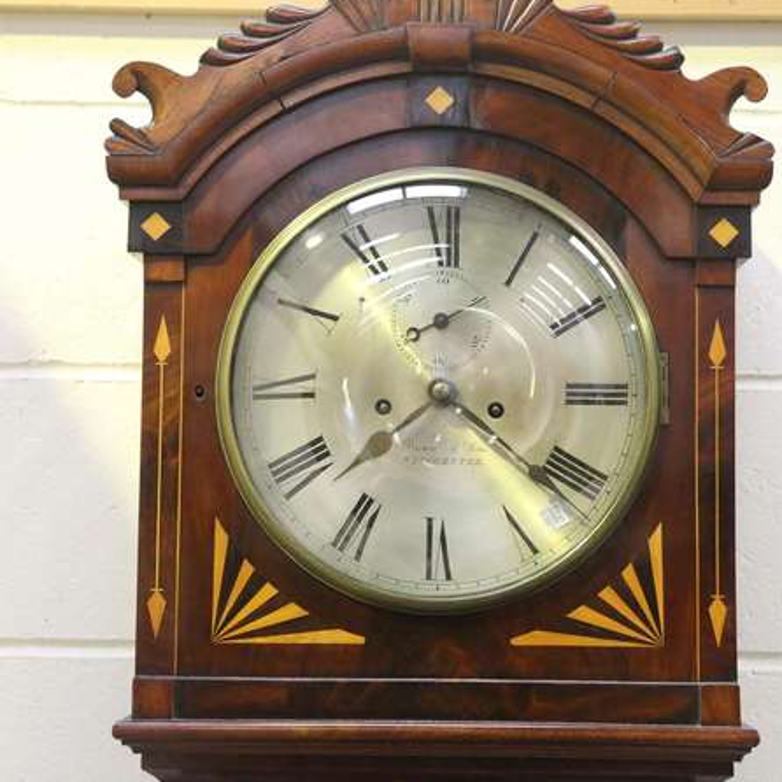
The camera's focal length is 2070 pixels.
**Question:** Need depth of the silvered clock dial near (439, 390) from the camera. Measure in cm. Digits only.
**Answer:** 158

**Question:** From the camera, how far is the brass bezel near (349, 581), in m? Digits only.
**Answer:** 1.56

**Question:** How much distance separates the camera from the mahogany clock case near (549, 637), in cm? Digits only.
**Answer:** 157

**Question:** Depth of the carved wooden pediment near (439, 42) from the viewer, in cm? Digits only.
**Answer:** 159

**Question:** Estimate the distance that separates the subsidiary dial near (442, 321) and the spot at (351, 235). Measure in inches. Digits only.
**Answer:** 4

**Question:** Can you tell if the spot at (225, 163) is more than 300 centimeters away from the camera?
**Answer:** no

